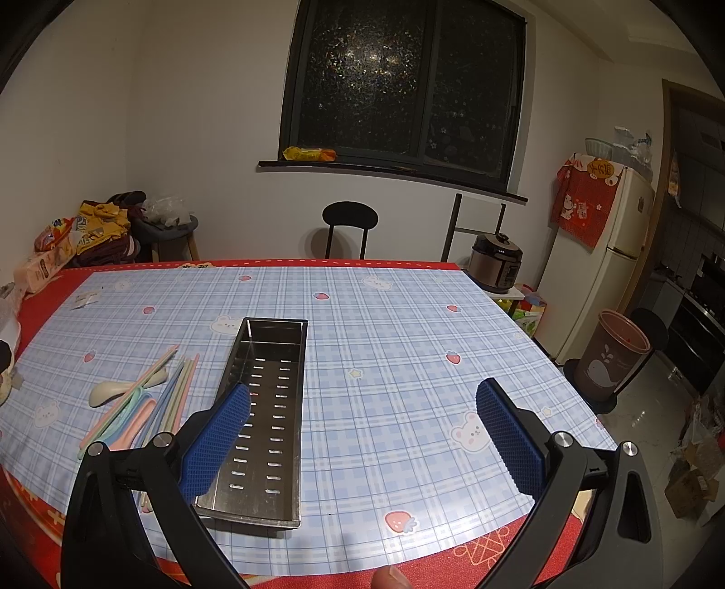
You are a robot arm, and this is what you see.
Is the spot at (506, 253) nearer to the point the photo was taken from than the blue mat at pixel (385, 363)? Yes or no?

No

Is the spot at (472, 159) nearer to the point the photo was taken from than the spot at (427, 104)? Yes or no?

No

Is the spot at (298, 239) nearer to the point the photo was taken from than the spot at (404, 526)? Yes or no?

No

Is the spot at (528, 311) nearer to the point the photo was taken from than the spot at (580, 300)? Yes or no?

No

dist the spot at (506, 253) to the blue mat at pixel (385, 363)? Answer in feet.

3.7

how far is the spot at (404, 526) from the spot at (472, 159) in real life
Answer in feet.

5.9

